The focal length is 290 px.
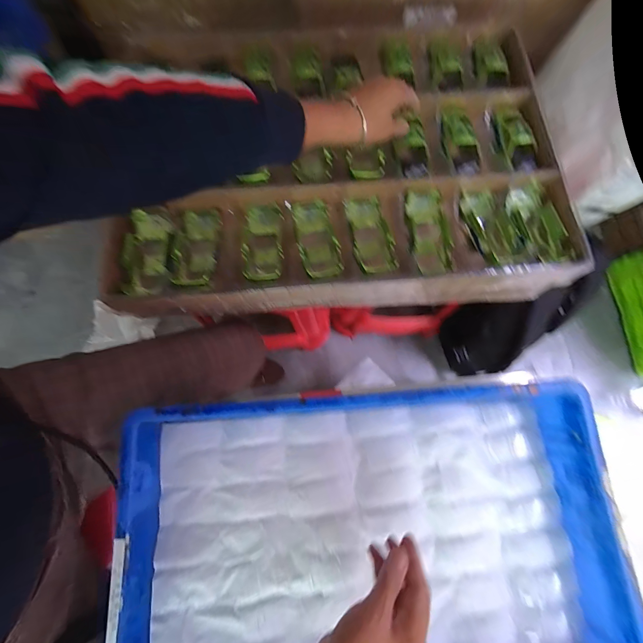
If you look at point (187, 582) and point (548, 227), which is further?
point (548, 227)

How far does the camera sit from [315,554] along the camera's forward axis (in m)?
0.343

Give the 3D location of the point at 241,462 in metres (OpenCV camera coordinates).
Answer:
(-0.104, 0.181, 0.370)

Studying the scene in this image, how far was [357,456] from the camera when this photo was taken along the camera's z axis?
373 mm

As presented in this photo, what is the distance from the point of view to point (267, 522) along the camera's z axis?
0.355 m

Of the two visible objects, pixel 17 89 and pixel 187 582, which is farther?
pixel 187 582

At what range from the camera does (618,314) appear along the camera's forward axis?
99.2 cm

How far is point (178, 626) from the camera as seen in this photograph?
32.4 cm

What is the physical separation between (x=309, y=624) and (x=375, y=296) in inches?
15.88

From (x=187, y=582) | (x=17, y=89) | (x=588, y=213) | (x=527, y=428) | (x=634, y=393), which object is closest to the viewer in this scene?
(x=17, y=89)

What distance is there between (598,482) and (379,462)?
24.6cm

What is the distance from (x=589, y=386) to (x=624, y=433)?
16.5cm

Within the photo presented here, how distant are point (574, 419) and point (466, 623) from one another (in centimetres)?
27.2

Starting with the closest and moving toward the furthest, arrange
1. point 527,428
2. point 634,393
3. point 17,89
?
point 17,89 → point 527,428 → point 634,393

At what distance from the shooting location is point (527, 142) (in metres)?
0.448

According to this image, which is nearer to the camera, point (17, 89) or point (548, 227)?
point (17, 89)

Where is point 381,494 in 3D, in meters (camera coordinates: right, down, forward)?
(0.077, 0.221, 0.366)

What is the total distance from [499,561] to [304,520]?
0.796 ft

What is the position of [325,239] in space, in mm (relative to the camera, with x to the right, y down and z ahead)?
(6, -123, 431)

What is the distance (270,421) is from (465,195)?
17.26 inches

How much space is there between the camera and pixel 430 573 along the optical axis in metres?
0.345

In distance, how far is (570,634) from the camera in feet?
1.098

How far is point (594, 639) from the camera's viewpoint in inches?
12.92
